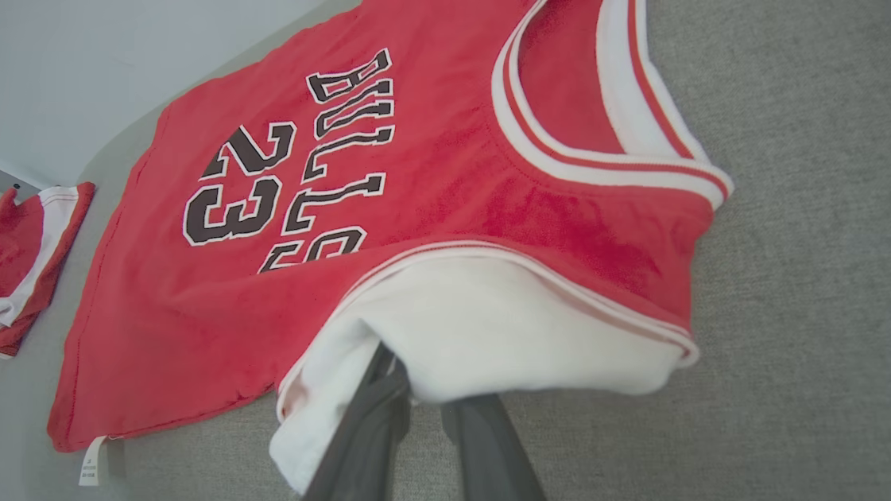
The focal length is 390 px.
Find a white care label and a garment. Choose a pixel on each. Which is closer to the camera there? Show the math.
White care label: pixel (91, 462), depth ≈ 24.6 cm
Garment: pixel (420, 152), depth ≈ 19.1 cm
Compare the depths: 19.1 < 24.6
Answer: garment
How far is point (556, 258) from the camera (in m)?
0.144
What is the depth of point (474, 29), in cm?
20.6
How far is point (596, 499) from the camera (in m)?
0.131
